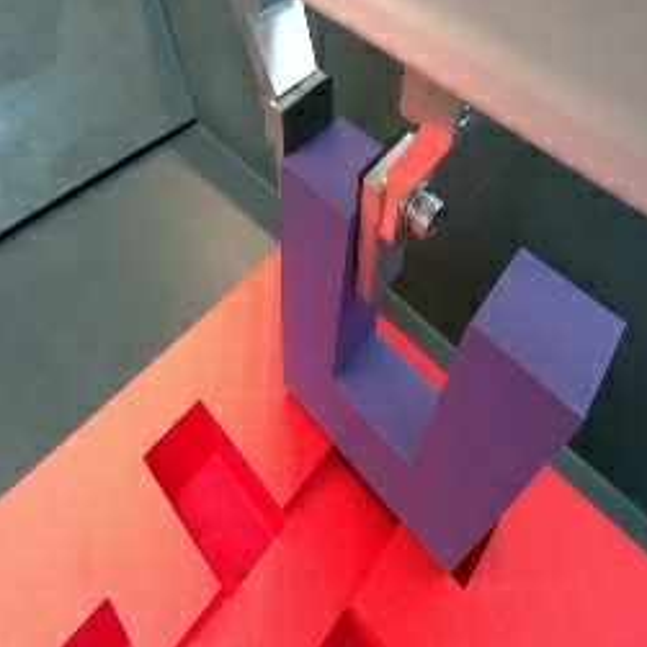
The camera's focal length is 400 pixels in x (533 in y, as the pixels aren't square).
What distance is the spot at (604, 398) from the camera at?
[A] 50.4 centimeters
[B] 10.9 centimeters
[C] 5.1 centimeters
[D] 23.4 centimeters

D

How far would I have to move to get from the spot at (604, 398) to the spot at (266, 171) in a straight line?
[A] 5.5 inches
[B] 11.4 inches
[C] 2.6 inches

B

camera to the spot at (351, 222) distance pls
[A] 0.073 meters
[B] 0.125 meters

B

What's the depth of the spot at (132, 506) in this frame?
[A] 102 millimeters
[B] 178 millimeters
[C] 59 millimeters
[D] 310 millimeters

B

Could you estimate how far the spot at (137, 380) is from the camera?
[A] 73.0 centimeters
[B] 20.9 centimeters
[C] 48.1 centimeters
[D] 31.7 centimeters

B

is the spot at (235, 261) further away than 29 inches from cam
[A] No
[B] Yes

A

